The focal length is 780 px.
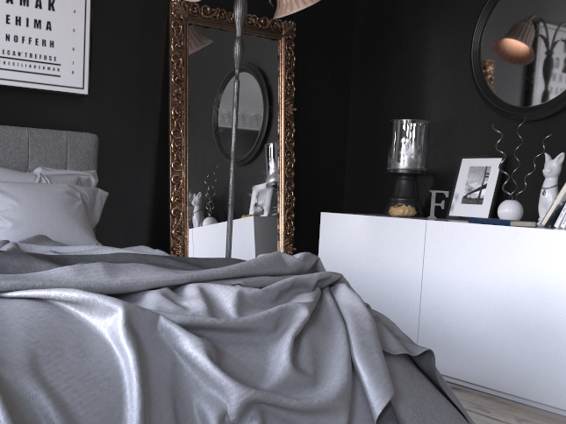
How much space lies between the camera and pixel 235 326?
220cm

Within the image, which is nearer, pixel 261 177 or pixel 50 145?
pixel 50 145

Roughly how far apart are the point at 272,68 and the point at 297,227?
1.15 metres

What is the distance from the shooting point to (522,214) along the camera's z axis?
4375 mm

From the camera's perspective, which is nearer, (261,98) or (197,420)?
(197,420)

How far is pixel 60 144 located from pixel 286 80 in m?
1.76

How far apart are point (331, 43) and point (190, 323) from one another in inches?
160

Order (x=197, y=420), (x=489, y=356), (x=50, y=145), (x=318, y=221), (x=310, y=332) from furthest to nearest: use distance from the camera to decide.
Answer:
1. (x=318, y=221)
2. (x=50, y=145)
3. (x=489, y=356)
4. (x=310, y=332)
5. (x=197, y=420)

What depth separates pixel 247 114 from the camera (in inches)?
210

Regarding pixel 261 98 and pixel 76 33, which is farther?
pixel 261 98

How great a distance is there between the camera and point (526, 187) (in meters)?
4.71

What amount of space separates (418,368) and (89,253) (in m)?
1.35

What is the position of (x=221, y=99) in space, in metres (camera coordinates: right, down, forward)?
(-0.41, -0.74, 5.21)

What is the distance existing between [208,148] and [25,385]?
3454mm

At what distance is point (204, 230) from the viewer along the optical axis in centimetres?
509

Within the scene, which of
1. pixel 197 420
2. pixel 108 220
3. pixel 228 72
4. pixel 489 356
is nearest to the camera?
pixel 197 420

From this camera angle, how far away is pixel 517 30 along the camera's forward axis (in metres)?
4.77

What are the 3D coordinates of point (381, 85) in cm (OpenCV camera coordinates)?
(70, -90, 571)

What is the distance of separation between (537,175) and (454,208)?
0.55 meters

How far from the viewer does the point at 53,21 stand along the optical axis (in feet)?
14.9

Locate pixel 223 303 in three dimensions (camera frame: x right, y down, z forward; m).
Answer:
(-0.18, 0.28, 2.35)

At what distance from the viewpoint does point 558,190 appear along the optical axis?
4539 millimetres

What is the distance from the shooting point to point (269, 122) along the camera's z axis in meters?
5.44
